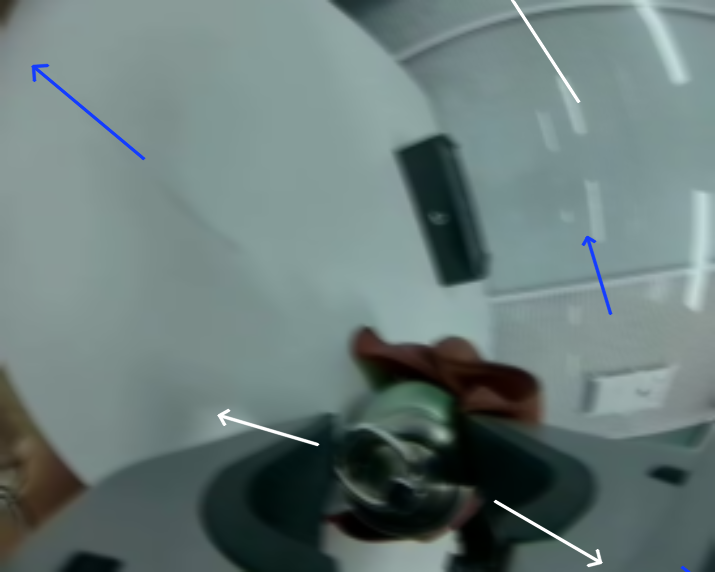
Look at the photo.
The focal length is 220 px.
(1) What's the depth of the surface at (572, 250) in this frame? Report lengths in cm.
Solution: ~63.7 centimeters
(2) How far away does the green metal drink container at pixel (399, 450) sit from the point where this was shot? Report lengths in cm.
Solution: ~6.5 centimeters
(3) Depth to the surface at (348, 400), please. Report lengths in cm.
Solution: ~17.0 centimeters
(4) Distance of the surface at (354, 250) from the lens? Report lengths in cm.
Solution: ~21.5 centimeters
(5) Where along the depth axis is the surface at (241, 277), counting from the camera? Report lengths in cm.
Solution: ~12.8 centimeters
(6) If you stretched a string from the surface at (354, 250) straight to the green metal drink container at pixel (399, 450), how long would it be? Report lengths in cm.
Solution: ~17.6 centimeters
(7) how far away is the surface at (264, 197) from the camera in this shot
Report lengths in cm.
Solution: ~15.0 centimeters
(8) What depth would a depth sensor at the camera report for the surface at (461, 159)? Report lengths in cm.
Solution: ~75.7 centimeters
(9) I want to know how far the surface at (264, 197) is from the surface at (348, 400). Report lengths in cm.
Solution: ~16.3 centimeters
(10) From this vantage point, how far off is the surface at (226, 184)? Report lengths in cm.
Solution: ~12.9 centimeters
